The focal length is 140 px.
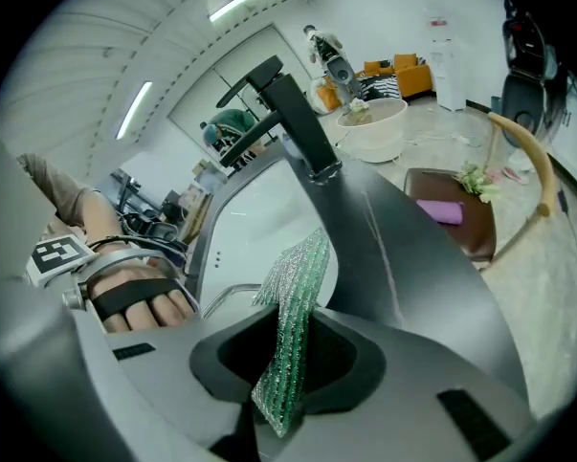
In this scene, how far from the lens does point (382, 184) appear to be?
0.513ft

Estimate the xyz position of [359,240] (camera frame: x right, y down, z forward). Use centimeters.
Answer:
(7.3, 1.0, 14.0)

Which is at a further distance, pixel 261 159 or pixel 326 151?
pixel 261 159

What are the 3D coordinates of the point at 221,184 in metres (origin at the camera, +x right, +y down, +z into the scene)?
(-1.859, -1.305, 3.727)

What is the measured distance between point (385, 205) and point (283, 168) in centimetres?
33.8

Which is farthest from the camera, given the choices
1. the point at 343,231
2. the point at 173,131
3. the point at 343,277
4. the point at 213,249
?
the point at 173,131

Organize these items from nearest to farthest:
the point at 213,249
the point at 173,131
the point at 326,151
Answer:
the point at 326,151
the point at 213,249
the point at 173,131

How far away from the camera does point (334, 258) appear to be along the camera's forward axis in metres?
0.147

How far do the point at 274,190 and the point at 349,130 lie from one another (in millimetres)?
1063

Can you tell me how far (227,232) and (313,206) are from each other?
32.7cm

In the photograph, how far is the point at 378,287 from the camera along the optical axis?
106mm

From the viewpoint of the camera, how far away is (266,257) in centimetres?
38.4

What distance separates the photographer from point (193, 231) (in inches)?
116.78

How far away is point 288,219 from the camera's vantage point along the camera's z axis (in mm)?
425

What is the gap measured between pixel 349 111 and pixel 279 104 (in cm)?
140.5

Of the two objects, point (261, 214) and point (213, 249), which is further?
point (261, 214)

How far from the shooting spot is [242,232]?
444 mm

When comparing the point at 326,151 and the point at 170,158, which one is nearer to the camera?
the point at 326,151

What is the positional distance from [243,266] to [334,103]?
141.99 inches

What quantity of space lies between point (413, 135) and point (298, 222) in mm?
1696

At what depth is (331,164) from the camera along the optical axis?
0.219 metres

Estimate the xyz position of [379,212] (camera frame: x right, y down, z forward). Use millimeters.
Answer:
(99, -20, 141)

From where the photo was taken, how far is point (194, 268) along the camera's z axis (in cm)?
36.7
